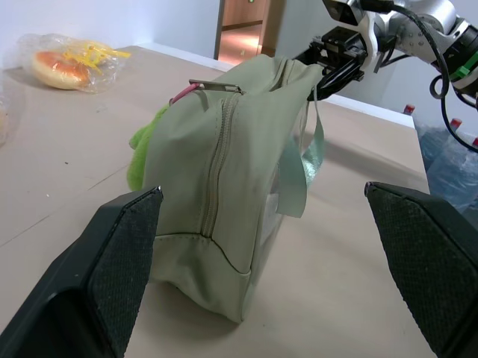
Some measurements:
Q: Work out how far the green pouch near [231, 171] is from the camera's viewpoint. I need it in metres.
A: Maybe 0.170 m.
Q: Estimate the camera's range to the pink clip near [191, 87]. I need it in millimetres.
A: It's roughly 195 mm from the lens.
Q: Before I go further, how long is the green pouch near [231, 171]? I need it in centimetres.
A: Looks like 21.3 cm.
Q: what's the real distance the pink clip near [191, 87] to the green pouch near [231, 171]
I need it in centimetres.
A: Looks like 6.7 cm.
